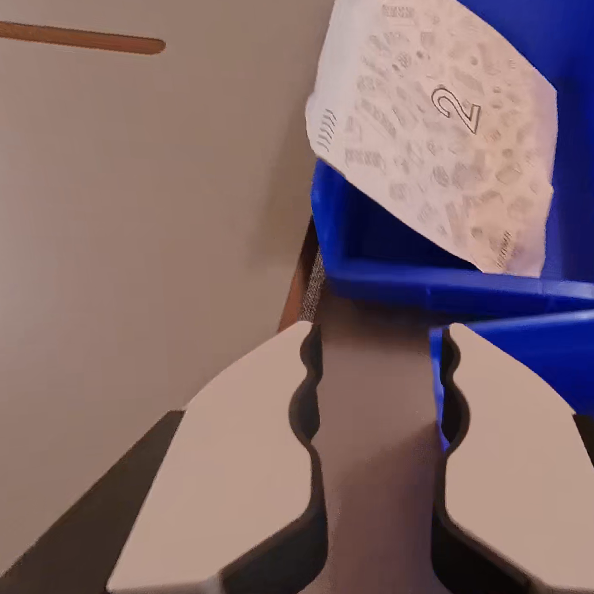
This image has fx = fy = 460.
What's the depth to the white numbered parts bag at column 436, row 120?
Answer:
32.6 centimeters.
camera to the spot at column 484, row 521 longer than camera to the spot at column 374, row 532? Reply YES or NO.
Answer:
NO
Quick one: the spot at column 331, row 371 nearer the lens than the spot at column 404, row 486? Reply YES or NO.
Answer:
NO
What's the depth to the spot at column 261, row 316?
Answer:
That's 27.3 centimeters.
